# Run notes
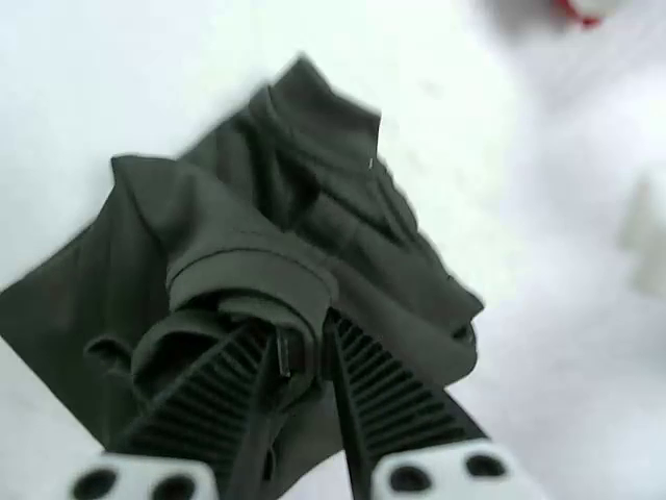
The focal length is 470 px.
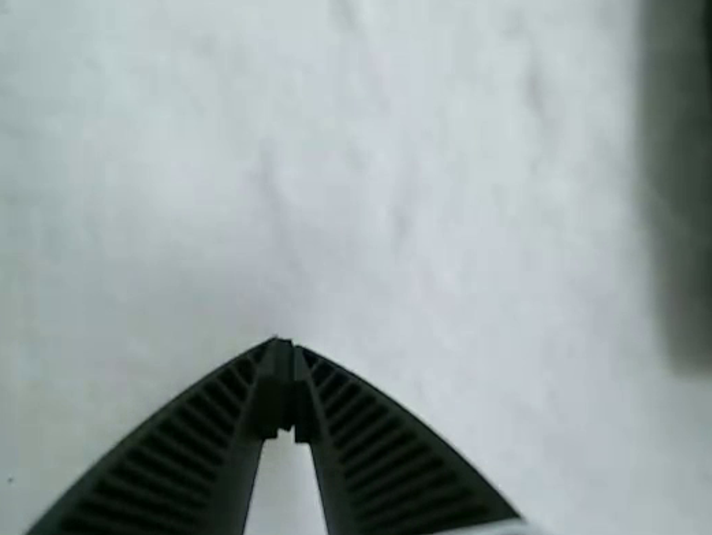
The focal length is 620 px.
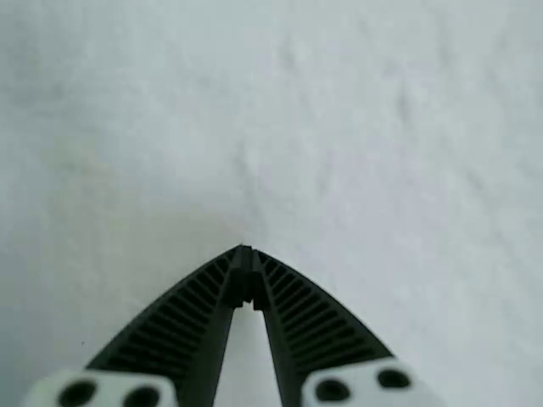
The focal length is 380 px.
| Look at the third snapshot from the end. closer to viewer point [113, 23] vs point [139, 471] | Point [139, 471] |
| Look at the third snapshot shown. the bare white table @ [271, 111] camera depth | 13 cm |
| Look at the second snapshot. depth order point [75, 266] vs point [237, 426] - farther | Point [75, 266] |
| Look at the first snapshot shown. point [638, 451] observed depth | 22 cm |
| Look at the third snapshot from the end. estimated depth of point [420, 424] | 8 cm |
